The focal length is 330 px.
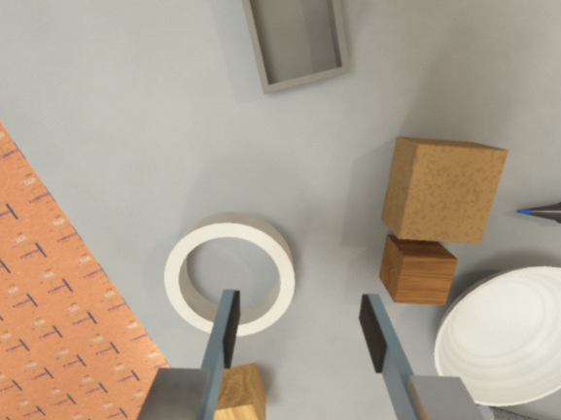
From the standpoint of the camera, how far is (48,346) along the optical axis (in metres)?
1.35

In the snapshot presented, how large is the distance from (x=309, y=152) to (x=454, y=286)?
0.17m

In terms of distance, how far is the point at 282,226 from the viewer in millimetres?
259

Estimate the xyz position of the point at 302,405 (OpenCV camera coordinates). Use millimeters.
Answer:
(22, 191, 319)

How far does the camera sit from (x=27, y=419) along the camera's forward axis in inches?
58.13

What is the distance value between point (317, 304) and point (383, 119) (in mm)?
158

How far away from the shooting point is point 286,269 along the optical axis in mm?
244

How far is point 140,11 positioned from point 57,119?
0.302 feet

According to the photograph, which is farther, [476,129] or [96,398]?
[96,398]

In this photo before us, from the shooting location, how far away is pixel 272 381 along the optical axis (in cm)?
30.8

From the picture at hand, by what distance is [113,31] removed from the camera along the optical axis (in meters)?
0.21

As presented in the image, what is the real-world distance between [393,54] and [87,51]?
19.9cm

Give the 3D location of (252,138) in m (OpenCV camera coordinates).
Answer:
(-0.020, -0.050, 0.237)

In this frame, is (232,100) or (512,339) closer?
(232,100)

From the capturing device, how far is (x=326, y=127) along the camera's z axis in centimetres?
23.6

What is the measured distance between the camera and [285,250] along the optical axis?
0.24m
